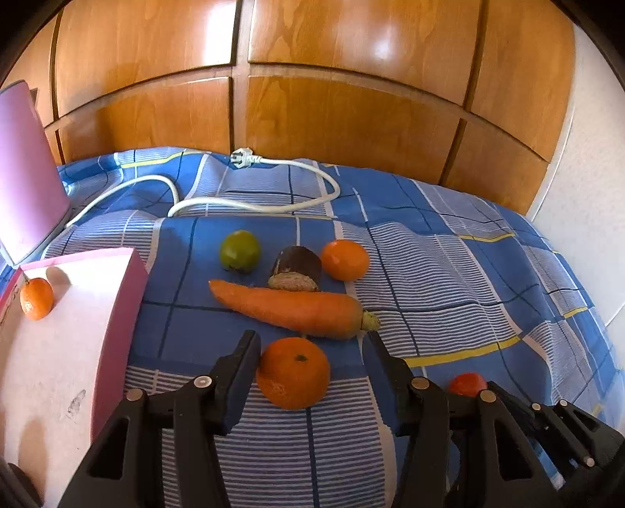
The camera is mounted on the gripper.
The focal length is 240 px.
### How far does the camera sit from the spot at pixel (395, 117)? Answer in centimeters.
around 31.4 cm

### Give the depth of the spot at pixel (149, 401) relative to the camera. Answer in centimeters.
around 6.3 cm

### If I'm looking through this camera, how far away is the spot at pixel (277, 87)? Answer in centimeters.
around 27.0 cm

### Distance of the spot at pixel (506, 228) from the lens? Answer in centimeters.
around 30.2 cm

### the spot at pixel (174, 313) vs the spot at pixel (259, 250), which is further away
the spot at pixel (259, 250)

### Find the distance between the spot at pixel (334, 326) and the camera. Answer in centimeters.
around 14.3 cm

